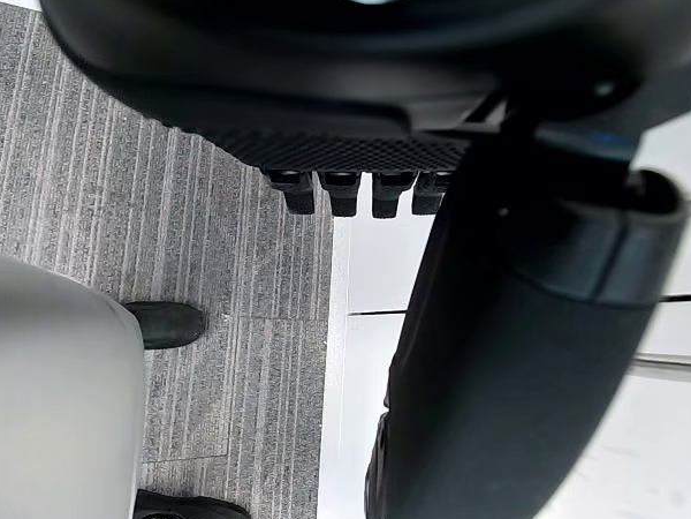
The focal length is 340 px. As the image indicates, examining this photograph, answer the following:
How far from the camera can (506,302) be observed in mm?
46

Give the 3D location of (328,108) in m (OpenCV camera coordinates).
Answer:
(-0.002, -0.022, 0.051)

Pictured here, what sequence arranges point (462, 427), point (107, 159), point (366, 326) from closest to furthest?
1. point (462, 427)
2. point (366, 326)
3. point (107, 159)

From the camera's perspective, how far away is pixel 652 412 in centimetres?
15.2

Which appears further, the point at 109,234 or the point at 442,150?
the point at 109,234

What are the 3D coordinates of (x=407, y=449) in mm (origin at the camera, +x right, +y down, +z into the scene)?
(11, 35, 62)

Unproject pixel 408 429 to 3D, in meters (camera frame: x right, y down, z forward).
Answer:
(0.012, 0.031, 0.062)

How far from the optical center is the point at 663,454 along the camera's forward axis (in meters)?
0.146

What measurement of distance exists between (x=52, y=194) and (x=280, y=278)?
35.3 cm

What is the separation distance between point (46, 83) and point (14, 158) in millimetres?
126

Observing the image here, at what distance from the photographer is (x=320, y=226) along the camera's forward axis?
0.656 metres

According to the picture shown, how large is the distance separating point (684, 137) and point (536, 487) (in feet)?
0.590

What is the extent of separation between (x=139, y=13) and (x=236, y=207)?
59.1 cm

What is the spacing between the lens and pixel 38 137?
0.531 meters

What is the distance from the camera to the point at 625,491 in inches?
6.18

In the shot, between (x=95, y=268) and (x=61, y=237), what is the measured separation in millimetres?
63

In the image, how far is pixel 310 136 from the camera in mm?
68

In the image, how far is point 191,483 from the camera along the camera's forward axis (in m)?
0.521

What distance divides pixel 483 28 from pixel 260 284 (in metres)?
0.588

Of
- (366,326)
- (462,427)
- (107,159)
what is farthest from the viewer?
(107,159)

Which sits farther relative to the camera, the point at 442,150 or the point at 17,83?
the point at 17,83

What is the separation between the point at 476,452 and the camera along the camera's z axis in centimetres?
5.5
